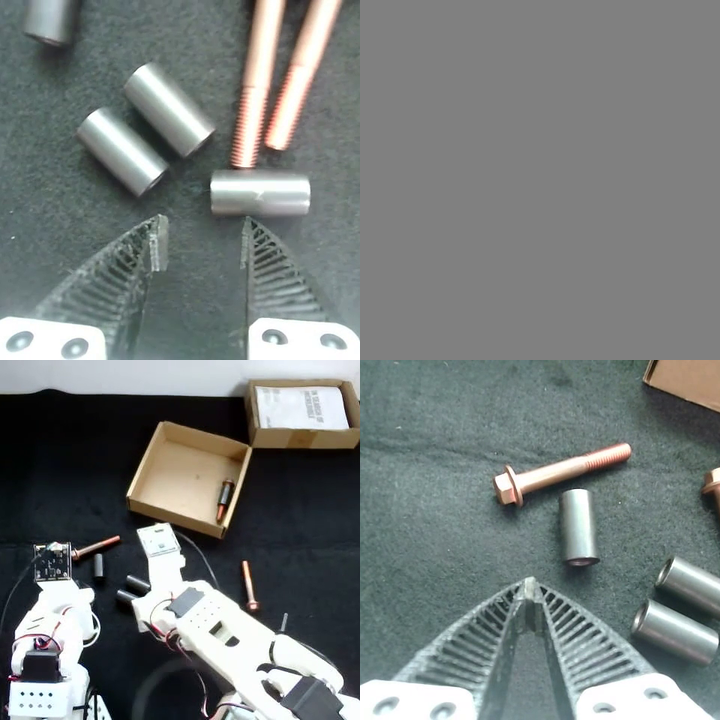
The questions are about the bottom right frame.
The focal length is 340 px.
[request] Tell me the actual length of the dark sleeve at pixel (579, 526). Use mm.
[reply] 36mm
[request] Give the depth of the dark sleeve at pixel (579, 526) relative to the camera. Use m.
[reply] 0.155m
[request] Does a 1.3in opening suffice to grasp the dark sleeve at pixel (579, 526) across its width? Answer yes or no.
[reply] Yes
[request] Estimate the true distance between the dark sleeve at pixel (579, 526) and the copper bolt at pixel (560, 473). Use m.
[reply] 0.028m
